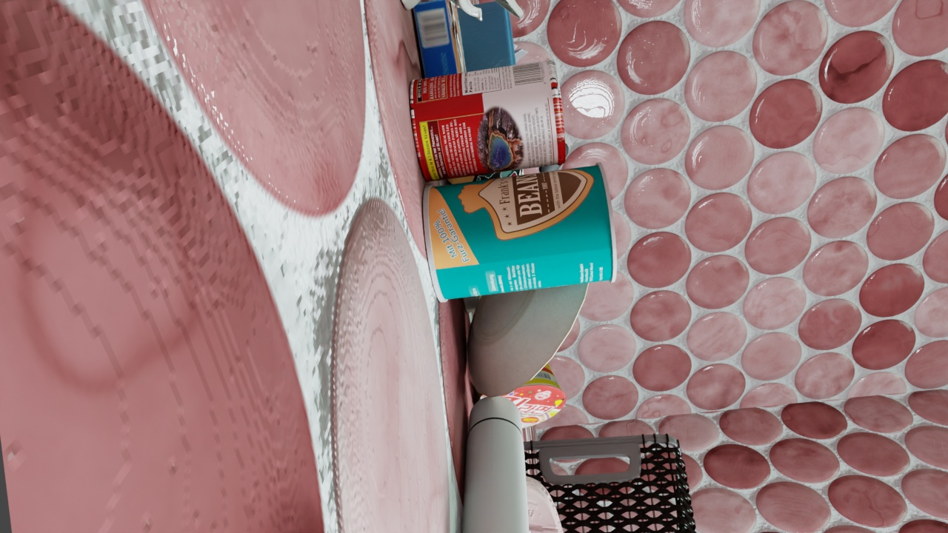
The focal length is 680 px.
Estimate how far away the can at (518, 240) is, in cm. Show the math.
Edge pixels: (426, 243), (611, 221)
True span ≈ 15.5 cm
Apparent span = √((611 − 426)² + (243 − 221)²) = 186 px
Distance = focal length × true span / apparent span = 680 × 15.5 / 186 = 56.7 cm
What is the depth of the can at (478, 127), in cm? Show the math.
Edge pixels: (412, 132), (562, 112)
True span ≈ 12.6 cm
Apparent span = √((562 − 412)² + (132 − 112)²) = 151 px
Distance = focal length × true span / apparent span = 680 × 12.6 / 151 = 56.7 cm
